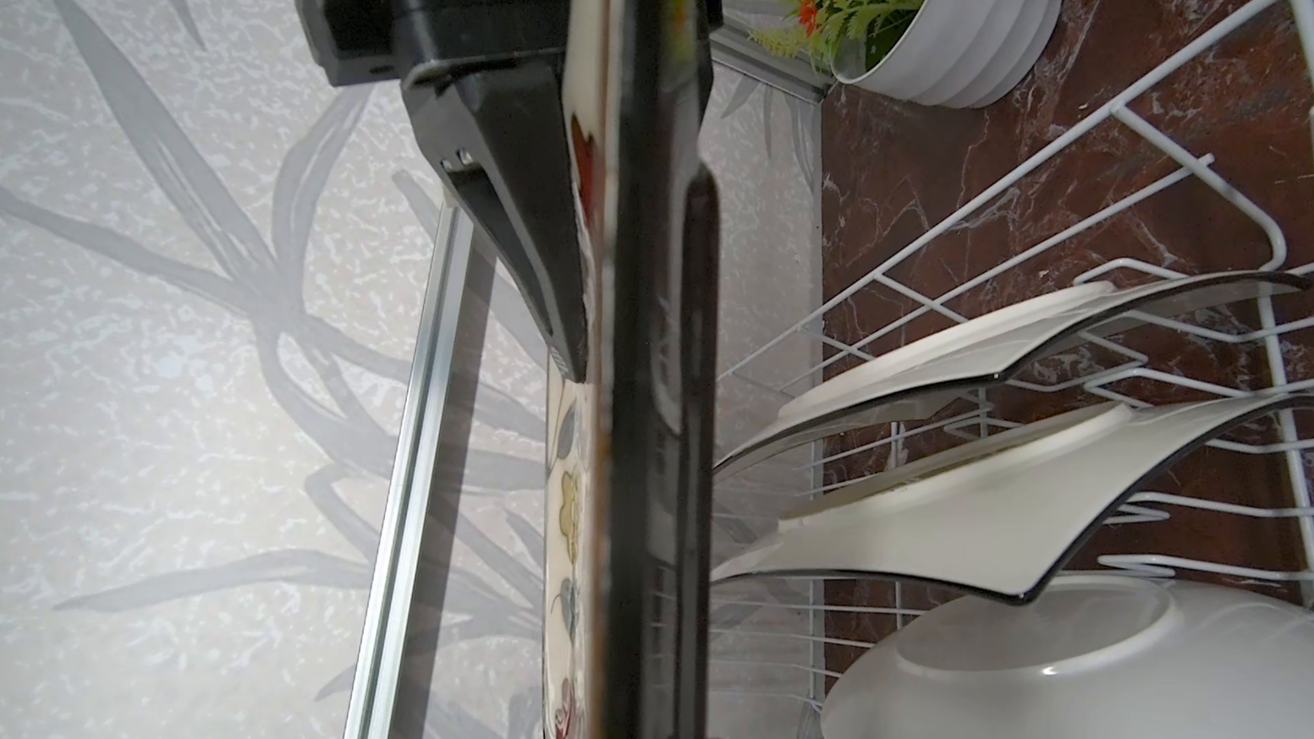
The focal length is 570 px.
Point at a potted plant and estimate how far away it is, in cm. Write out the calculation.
Position in the image: (929, 19)
Opposite edges: (788, 23), (1054, 23)
Apparent size = 1054 - 788 = 266 px
Real size: about 18.3 cm
Depth = focal length * real size / apparent size = 570 * 18.3 / 266 = 39.2 cm
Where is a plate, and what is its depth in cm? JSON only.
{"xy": [1120, 696], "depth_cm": 19.0}
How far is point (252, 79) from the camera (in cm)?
50.3
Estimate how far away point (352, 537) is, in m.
0.459
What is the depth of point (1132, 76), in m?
0.348
